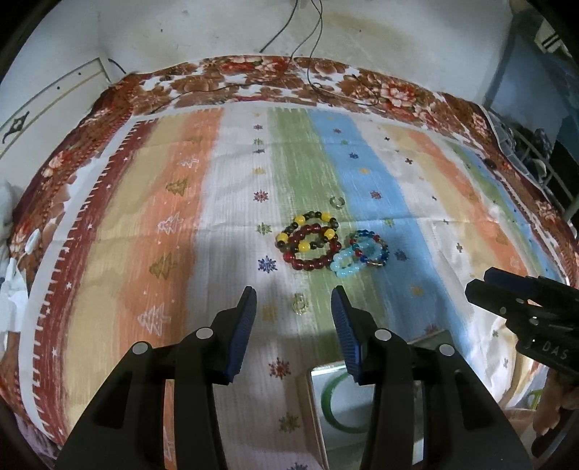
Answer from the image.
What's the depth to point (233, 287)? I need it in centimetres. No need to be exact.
That's 23 centimetres.
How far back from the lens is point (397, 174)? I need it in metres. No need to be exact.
0.41 metres from the camera.
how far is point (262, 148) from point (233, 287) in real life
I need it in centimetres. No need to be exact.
~28 centimetres
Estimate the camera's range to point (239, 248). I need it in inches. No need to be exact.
10 inches.
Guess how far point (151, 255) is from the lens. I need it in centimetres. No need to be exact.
The depth is 24 centimetres.
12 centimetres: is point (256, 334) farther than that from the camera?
Yes.
